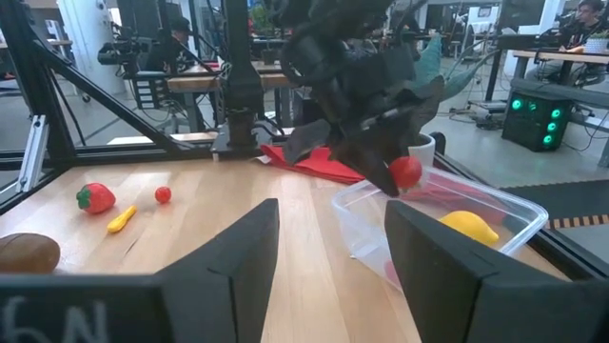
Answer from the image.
Need to know how much deeper the point at (52,32) is than the point at (346,133). (Unit: m) A rough figure will do. Leave out the unit. 4.4
From where this photo was taken, how far away is the point at (600,167)? (Unit: m) A rough figure will do. Leave out the unit. 2.5
Need the closer of the point at (263,218) and the point at (501,126) to the camera. point at (263,218)
Any idea how far the point at (501,126) is from the point at (346,133)? (Unit: m) A rough figure will do. Leave out the unit. 3.8
Is distance camera to the point at (548,134) smaller than 1 m? (yes/no) No
If you stretched a string from the point at (52,32) straight to the point at (600,167), how long would it be? (Unit: m) A rough figure will do. Leave out the unit. 7.0
How far off is the point at (491,38) from whoever took this picture? (Unit: m) A rough figure will do. Leave out the unit. 3.5
